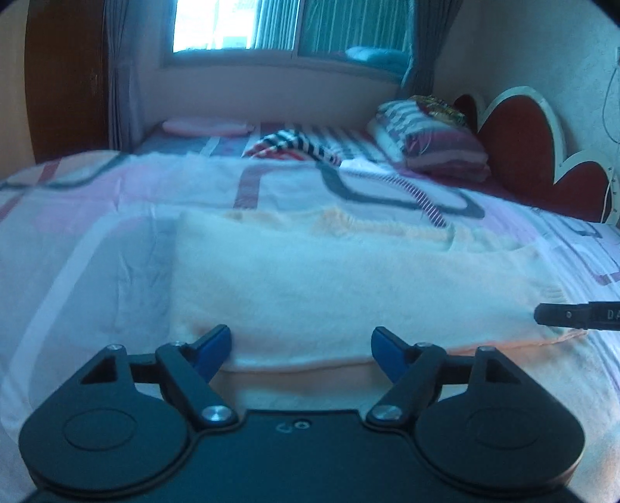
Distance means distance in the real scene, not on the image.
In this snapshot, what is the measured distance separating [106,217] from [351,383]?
26.7 centimetres

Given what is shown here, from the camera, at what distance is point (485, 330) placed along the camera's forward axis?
0.187 m

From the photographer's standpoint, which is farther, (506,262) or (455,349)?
(506,262)

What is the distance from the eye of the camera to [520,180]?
1.128 metres

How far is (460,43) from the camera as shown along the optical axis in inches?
51.91

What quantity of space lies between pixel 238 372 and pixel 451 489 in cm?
12.4

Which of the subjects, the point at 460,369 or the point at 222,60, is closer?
the point at 460,369

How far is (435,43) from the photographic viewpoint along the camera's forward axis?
1.313m

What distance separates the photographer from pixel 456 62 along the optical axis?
1.413 meters

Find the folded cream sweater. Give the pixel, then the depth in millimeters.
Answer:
[349,286], 207 millimeters

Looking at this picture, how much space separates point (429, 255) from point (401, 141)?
4.116 ft

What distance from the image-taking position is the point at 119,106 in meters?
1.277

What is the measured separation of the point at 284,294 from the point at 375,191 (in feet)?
0.751

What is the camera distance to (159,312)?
0.170 meters

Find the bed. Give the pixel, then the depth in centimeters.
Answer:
(97, 248), 20.4 centimeters

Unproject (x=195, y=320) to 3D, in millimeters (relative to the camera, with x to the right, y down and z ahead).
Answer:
(-65, 35, 161)

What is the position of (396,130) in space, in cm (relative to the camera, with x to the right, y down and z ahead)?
(48.6, -69.5, 134.0)

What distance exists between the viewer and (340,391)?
0.470 feet

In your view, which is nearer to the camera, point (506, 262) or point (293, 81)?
point (506, 262)
